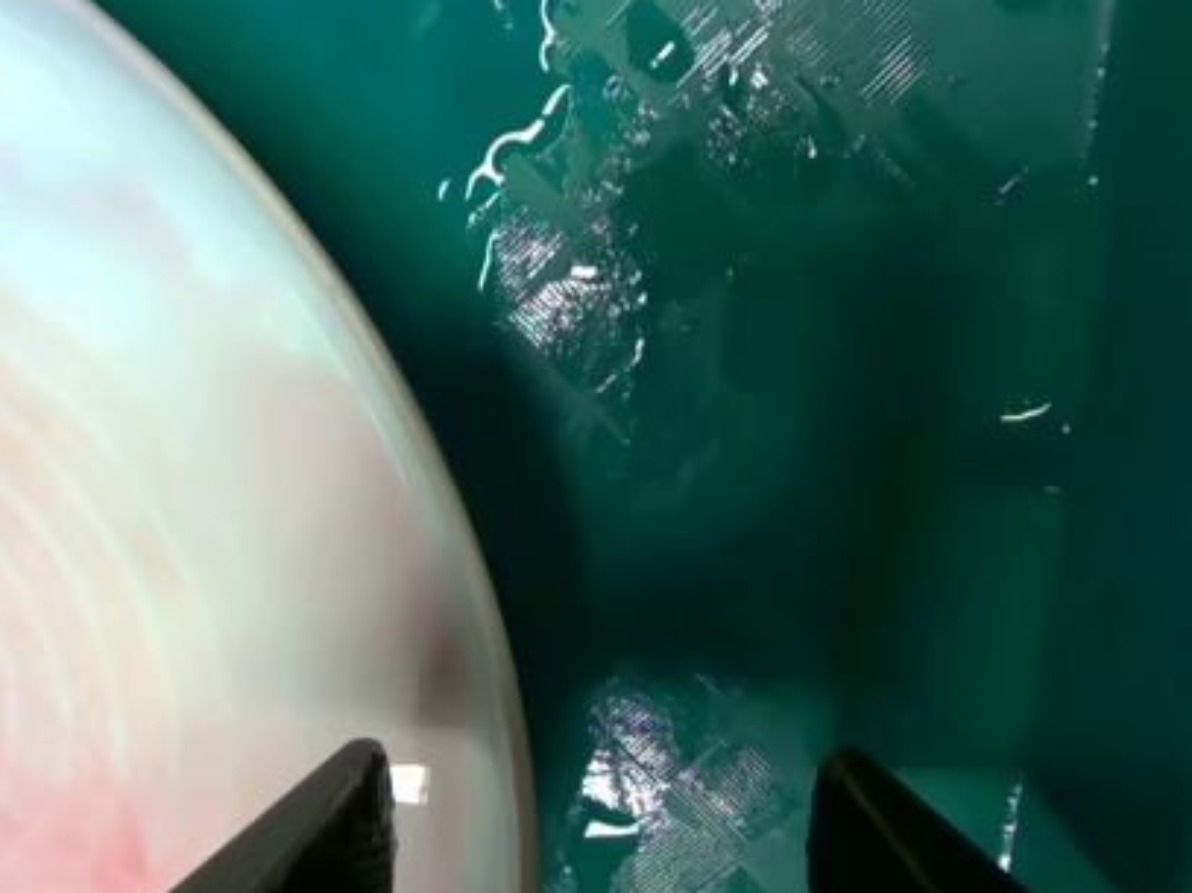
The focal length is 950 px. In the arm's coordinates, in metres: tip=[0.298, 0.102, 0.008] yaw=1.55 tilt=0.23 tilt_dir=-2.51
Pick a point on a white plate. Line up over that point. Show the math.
White plate: at (74, 569)
Spot straight below the gripper: (614, 725)
Gap right in the picture ≈ -0.060 m
Gap up in the picture ≈ 0.017 m
Picture right, in the arm's axes = (cos(yaw), sin(yaw)) = (cos(1.55), sin(1.55)) = (0.021, 1.000)
Picture up, in the arm's axes = (-sin(yaw), cos(yaw)) = (-1.000, 0.021)
Move = gap right * picture right + gap up * picture up = -0.060 * (0.021, 1.000) + 0.017 * (-1.000, 0.021) = (-0.018, -0.060) m
Target = tip + move = (0.298, 0.102) + (-0.018, -0.060) = (0.280, 0.042) m
Length of the move = sqrt((-0.018)^2 + (-0.060)^2) = 0.063 m
Lined up already (within 0.02 m)? 0.063 >= 0.02, so no
